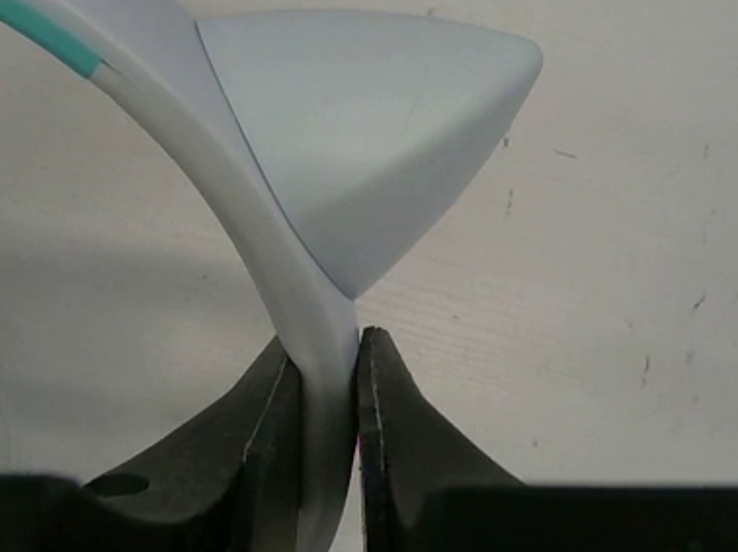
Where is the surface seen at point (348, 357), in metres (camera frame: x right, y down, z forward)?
(-0.003, 0.013, 0.123)

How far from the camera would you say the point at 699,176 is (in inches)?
15.19

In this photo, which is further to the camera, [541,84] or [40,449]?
[541,84]

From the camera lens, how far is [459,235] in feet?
1.187

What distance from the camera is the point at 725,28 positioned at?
39.9cm

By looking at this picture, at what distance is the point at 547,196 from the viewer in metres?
0.371

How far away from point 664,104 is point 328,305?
12.86 inches

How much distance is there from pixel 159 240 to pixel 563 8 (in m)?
0.231

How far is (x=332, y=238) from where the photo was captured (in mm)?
112

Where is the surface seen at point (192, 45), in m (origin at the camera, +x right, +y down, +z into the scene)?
(-0.025, -0.032, 0.107)

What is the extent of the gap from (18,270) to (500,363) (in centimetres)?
21.9

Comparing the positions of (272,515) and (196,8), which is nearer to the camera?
(272,515)

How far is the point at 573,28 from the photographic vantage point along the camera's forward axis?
1.264ft

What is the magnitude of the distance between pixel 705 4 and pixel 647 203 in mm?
116

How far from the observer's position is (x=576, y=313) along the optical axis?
0.366m

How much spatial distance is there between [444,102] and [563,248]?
273mm

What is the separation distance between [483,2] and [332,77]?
298 millimetres

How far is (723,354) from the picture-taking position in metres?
0.375

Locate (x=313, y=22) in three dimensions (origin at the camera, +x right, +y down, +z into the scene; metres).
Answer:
(-0.008, -0.038, 0.113)

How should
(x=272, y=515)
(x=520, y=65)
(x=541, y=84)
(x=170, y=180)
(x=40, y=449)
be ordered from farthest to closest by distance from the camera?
(x=541, y=84)
(x=170, y=180)
(x=40, y=449)
(x=520, y=65)
(x=272, y=515)

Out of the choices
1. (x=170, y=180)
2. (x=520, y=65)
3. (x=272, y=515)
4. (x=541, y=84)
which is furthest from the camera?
(x=541, y=84)

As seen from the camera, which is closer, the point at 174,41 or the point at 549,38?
the point at 174,41

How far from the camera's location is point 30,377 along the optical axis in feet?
1.064
